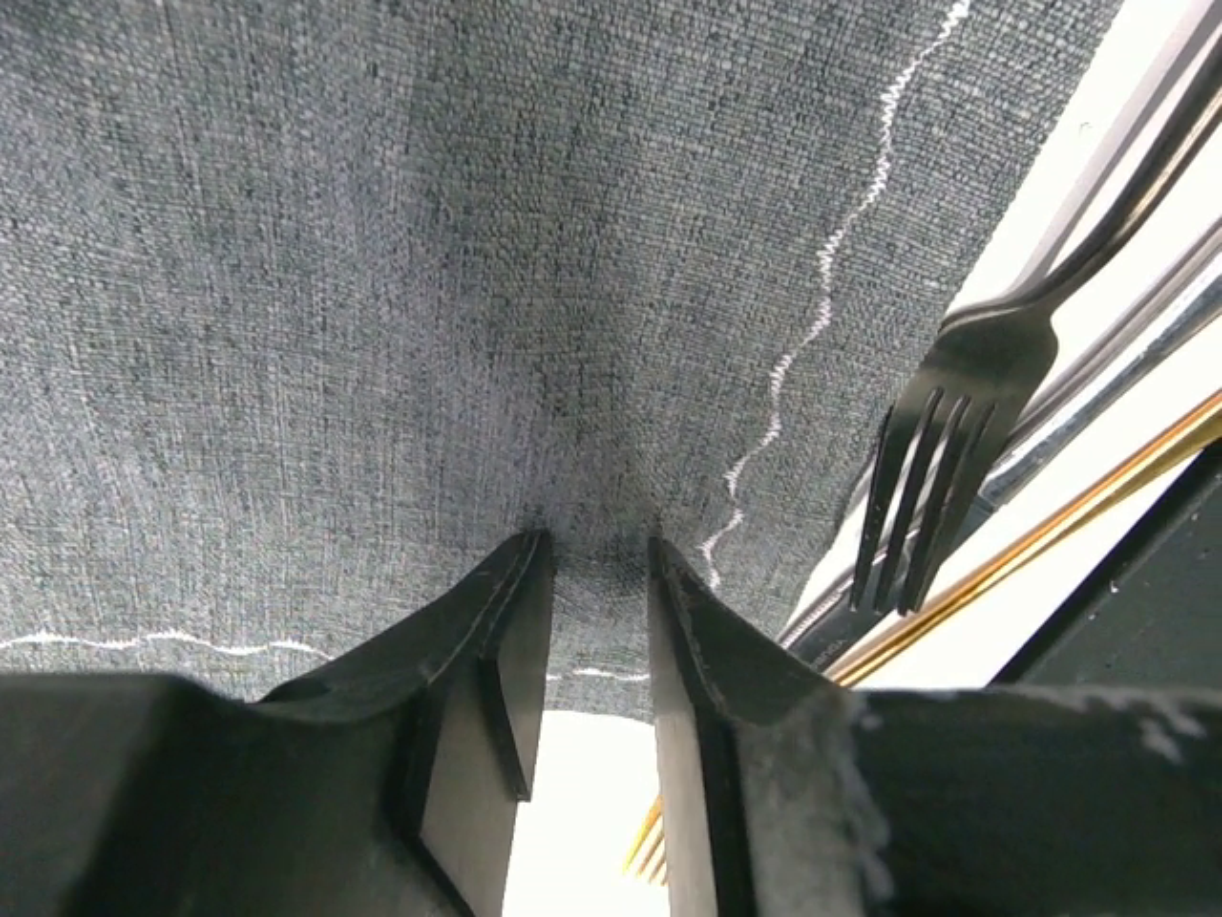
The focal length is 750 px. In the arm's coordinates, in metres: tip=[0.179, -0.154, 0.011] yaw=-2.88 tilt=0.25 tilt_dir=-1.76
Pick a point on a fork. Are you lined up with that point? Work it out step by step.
Fork: pixel (990, 358)
Spot straight below the gripper: (596, 546)
Error right in the image ≈ 0.070 m
Error up in the image ≈ 0.039 m
Image right, in the arm's axes = (cos(yaw), sin(yaw)) = (cos(-2.88), sin(-2.88)) = (-0.966, -0.259)
Image up, in the arm's axes = (-sin(yaw), cos(yaw)) = (0.259, -0.966)
Move = error right × image right + error up × image up = 0.070 × (-0.966, -0.259) + 0.039 × (0.259, -0.966) = (-0.058, -0.056) m
New position = tip + move = (0.179, -0.154) + (-0.058, -0.056) = (0.121, -0.210) m
Distance to move = √((-0.058)² + (-0.056)²) = 0.081 m
Lined up (within 0.02 m)? 0.081 ≥ 0.02, so no
